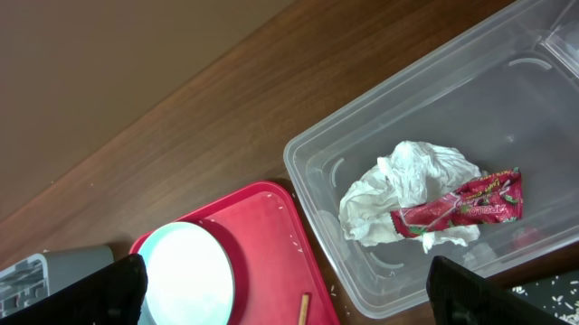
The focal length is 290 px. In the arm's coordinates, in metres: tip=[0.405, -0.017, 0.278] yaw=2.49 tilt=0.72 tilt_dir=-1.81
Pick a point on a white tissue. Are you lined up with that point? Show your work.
White tissue: at (425, 170)
Going straight down, the gripper lands at: (365, 238)
Gap right in the image ~ 0.069 m
Gap up in the image ~ 0.074 m
Image right, in the arm's axes = (cos(yaw), sin(yaw)) = (cos(2.49), sin(2.49)) = (-0.795, 0.606)
Image up, in the arm's axes = (-sin(yaw), cos(yaw)) = (-0.606, -0.795)
Move = gap right * image right + gap up * image up = 0.069 * (-0.795, 0.606) + 0.074 * (-0.606, -0.795) = (-0.100, -0.017) m
New position = tip + move = (0.405, -0.017) + (-0.100, -0.017) = (0.305, -0.034) m
Length of the move = sqrt((-0.100)**2 + (-0.017)**2) = 0.101 m
Lined up (within 0.02 m)? 0.101 >= 0.02, so no
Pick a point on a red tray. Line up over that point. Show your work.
Red tray: at (250, 219)
Going straight down, the gripper lands at: (365, 238)
Gap right in the image ~ -0.160 m
Gap up in the image ~ 0.023 m
Image right, in the arm's axes = (cos(yaw), sin(yaw)) = (cos(2.49), sin(2.49)) = (-0.795, 0.606)
Image up, in the arm's axes = (-sin(yaw), cos(yaw)) = (-0.606, -0.795)
Move = gap right * image right + gap up * image up = -0.160 * (-0.795, 0.606) + 0.023 * (-0.606, -0.795) = (0.113, -0.115) m
New position = tip + move = (0.405, -0.017) + (0.113, -0.115) = (0.518, -0.132) m
Length of the move = sqrt(0.113**2 + (-0.115)**2) = 0.161 m
Lined up to begin with (within 0.02 m)? 0.161 >= 0.02, so no
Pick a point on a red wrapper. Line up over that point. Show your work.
Red wrapper: at (485, 202)
Going straight down, the gripper lands at: (365, 238)
Gap right in the image ~ 0.121 m
Gap up in the image ~ 0.037 m
Image right, in the arm's axes = (cos(yaw), sin(yaw)) = (cos(2.49), sin(2.49)) = (-0.795, 0.606)
Image up, in the arm's axes = (-sin(yaw), cos(yaw)) = (-0.606, -0.795)
Move = gap right * image right + gap up * image up = 0.121 * (-0.795, 0.606) + 0.037 * (-0.606, -0.795) = (-0.119, 0.044) m
New position = tip + move = (0.405, -0.017) + (-0.119, 0.044) = (0.286, 0.027) m
Length of the move = sqrt((-0.119)**2 + 0.044**2) = 0.127 m
Lined up to begin with (within 0.02 m)? 0.127 >= 0.02, so no
